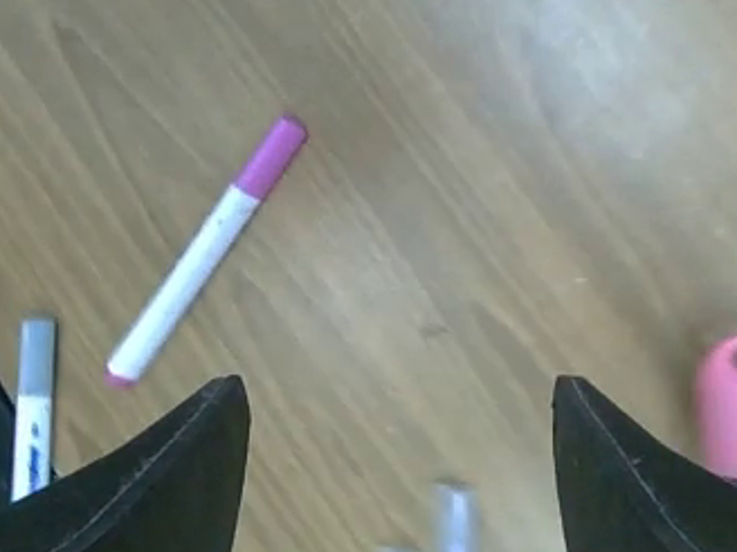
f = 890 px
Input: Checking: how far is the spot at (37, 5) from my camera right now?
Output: About 36 centimeters
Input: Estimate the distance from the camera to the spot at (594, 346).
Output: About 30 centimeters
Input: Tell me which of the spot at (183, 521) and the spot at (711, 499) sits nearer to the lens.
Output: The spot at (711, 499)
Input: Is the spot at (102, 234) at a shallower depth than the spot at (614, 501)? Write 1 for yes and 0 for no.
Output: 0
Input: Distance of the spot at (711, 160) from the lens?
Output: About 29 centimeters
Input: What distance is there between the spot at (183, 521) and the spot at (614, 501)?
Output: About 5 centimeters
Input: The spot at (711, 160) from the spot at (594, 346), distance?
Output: About 7 centimeters
